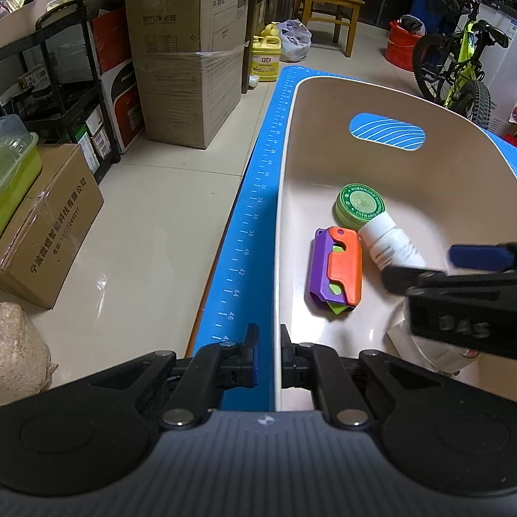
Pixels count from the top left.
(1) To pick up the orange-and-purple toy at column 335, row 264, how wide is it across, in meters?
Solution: 0.042 meters.
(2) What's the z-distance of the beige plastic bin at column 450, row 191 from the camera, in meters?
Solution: 0.266 meters.
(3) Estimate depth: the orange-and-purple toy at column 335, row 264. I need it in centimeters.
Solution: 22.8 centimeters.
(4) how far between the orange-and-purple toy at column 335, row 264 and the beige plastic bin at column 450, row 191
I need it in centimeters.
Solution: 16.7 centimeters.
